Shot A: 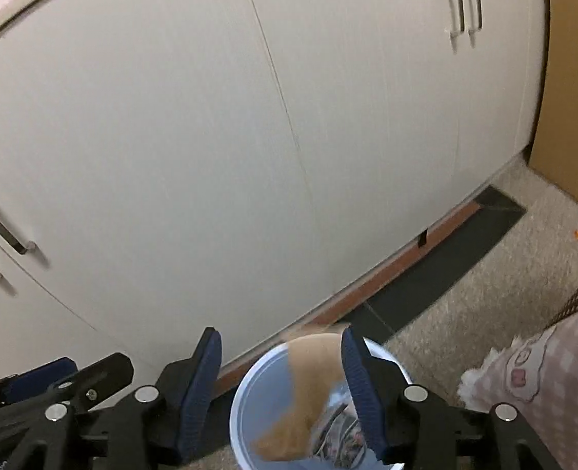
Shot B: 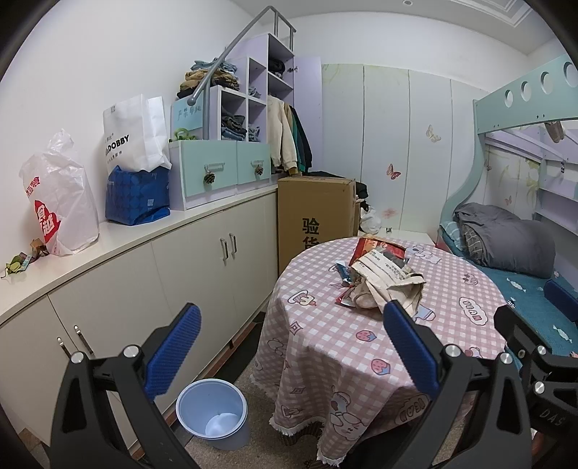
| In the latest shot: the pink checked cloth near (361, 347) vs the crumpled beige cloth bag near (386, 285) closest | the pink checked cloth |
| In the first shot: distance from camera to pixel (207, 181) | 363 millimetres |
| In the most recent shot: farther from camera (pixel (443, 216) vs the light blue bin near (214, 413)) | pixel (443, 216) |
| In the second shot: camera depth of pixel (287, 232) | 1406 millimetres |
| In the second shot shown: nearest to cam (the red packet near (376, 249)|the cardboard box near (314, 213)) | the red packet |
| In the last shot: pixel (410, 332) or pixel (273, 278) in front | pixel (410, 332) |
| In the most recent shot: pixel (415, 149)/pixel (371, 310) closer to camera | pixel (371, 310) |
